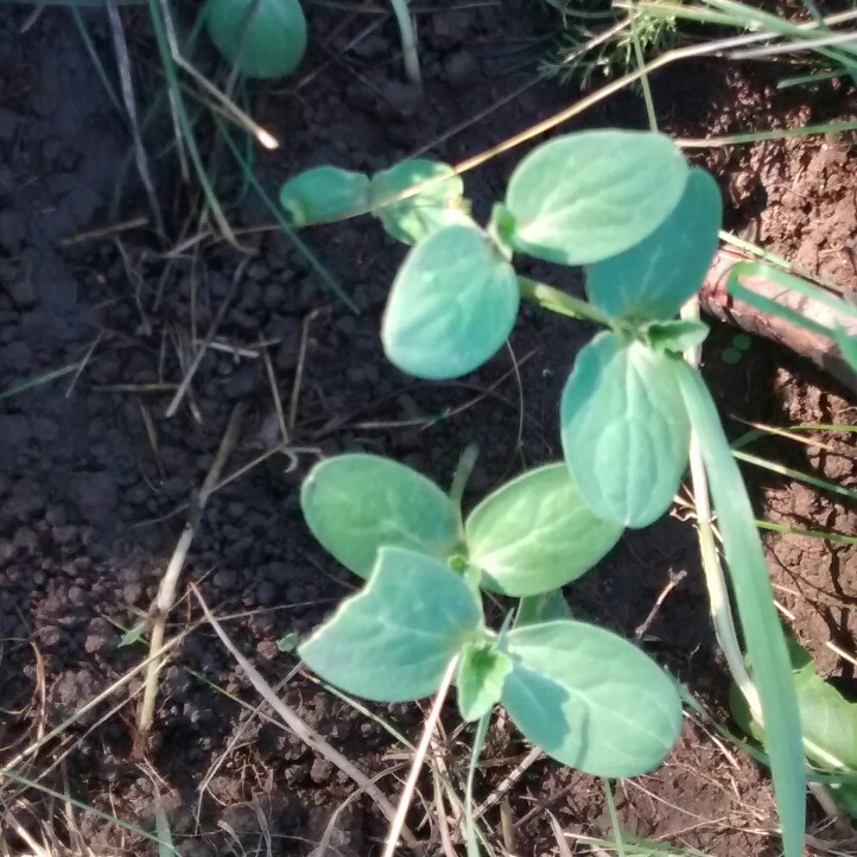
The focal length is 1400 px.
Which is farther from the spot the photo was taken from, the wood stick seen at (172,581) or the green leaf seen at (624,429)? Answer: wood stick
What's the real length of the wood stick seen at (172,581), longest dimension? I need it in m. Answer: 0.089
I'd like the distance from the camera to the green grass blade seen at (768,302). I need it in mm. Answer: 306
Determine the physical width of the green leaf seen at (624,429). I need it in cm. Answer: 2.5
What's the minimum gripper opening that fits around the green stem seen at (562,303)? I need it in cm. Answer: 0.5
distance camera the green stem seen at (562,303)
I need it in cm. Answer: 30.0
